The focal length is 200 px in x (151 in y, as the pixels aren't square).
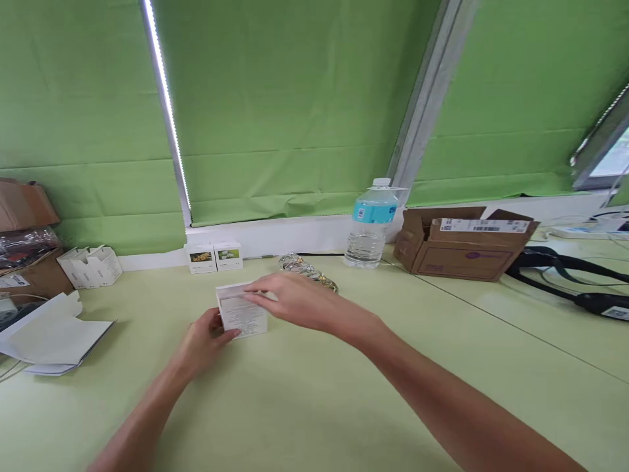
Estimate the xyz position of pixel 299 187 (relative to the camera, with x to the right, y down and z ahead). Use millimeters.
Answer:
(-49, -217, 736)

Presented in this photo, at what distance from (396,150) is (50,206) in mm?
1049

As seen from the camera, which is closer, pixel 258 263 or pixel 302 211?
pixel 258 263

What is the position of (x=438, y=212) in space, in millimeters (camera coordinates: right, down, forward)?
(278, -80, 667)

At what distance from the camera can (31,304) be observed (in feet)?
0.857

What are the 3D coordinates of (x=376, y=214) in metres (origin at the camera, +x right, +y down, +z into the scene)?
(0.134, -0.067, 0.588)

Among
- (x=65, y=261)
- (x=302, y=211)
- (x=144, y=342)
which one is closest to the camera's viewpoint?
(x=144, y=342)

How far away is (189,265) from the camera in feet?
1.726

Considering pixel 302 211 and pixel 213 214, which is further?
pixel 302 211

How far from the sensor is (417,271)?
0.692 metres

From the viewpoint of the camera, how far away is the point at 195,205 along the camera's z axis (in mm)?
585

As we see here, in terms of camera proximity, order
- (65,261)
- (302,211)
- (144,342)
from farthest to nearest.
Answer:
1. (302,211)
2. (65,261)
3. (144,342)

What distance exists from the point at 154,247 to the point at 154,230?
0.072 m

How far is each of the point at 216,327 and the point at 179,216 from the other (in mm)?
380

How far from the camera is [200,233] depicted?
549 millimetres

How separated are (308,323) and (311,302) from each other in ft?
0.105

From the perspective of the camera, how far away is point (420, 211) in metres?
0.648

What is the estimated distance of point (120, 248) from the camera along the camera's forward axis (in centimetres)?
44.2

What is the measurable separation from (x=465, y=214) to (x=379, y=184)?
10.70 inches

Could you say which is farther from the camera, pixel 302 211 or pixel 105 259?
pixel 302 211

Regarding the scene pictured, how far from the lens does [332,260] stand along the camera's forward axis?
2.347 feet

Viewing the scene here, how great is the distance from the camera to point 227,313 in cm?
32.1

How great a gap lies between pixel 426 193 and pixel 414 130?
28.9cm
